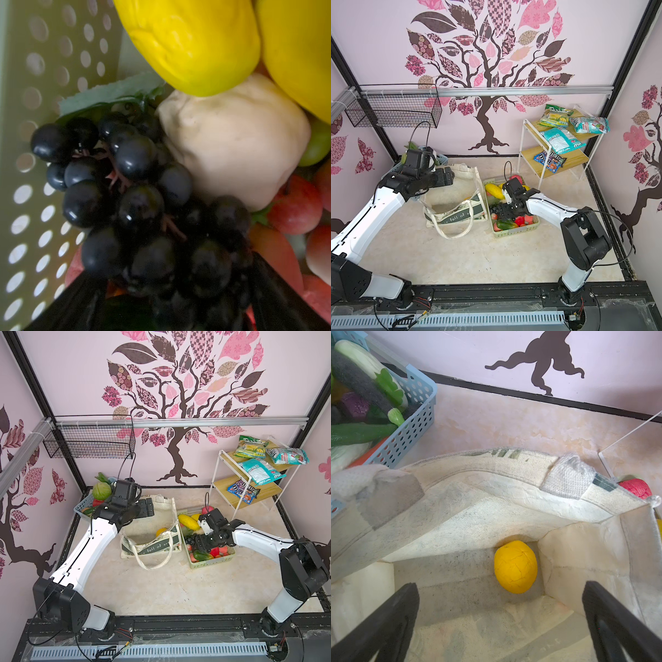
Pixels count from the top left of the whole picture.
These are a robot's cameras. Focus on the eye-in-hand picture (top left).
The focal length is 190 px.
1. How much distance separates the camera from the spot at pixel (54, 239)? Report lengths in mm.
124 mm
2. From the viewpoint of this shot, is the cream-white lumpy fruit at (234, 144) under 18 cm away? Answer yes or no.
yes
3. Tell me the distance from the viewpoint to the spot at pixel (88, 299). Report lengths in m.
0.073 m
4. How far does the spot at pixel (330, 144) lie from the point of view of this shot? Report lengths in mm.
96 mm
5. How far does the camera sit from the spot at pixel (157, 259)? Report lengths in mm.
62 mm
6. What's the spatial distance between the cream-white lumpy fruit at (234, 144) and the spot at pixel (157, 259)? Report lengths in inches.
2.0 in
